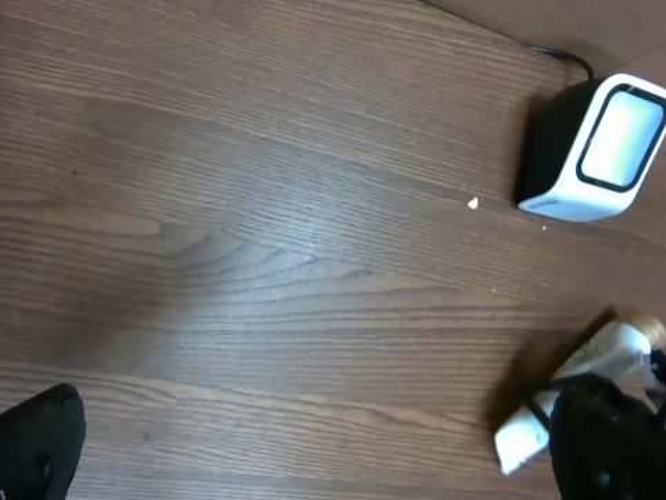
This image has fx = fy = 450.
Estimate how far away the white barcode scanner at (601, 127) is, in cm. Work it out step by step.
Actual size ≈ 13.7 cm
Opposite edges: (558, 219), (626, 76)
Size in pixels = sqrt((626 - 558)^2 + (219 - 76)^2) = 158 px
Distance = focal length * actual size / size in pixels = 450 * 13.7 / 158 = 39.0 cm
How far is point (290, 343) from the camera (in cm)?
39.0
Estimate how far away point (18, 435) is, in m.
0.073
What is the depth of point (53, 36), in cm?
33.4
